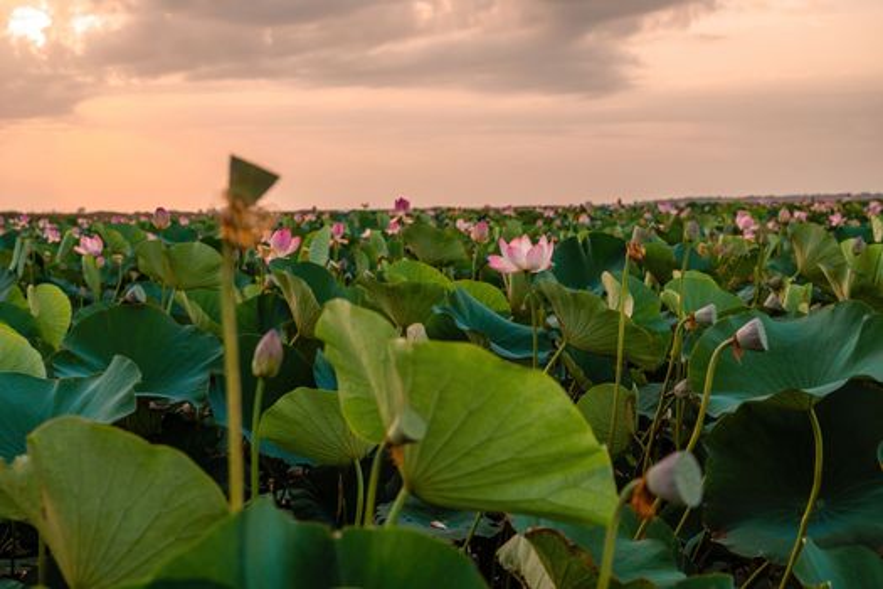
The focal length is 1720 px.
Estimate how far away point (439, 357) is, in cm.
247.2
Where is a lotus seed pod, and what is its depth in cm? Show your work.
Location: (676, 478)
Endpoints: (651, 466), (700, 492)
Apparent size = √((700 - 651)² + (492 - 466)²) = 55 px
True size ≈ 7.5 cm
Distance from the camera = focal length × true size / apparent size = 1720 × 7.5 / 55 = 234.5 cm
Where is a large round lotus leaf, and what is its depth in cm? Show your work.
Location: (498, 438)
Endpoints: (396, 371), (613, 509)
Apparent size = √((613 - 396)² + (509 - 371)²) = 257 px
True size ≈ 38.7 cm
Distance from the camera = focal length × true size / apparent size = 1720 × 38.7 / 257 = 259.0 cm
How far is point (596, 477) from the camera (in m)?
2.638
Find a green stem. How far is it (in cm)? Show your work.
Location: (231, 381)
Endpoints: (224, 243), (237, 509)
Apparent size = √((237 - 224)² + (509 - 243)²) = 266 px
True size ≈ 33.1 cm
Distance from the camera = focal length × true size / apparent size = 1720 × 33.1 / 266 = 214.0 cm
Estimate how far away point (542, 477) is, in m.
2.628
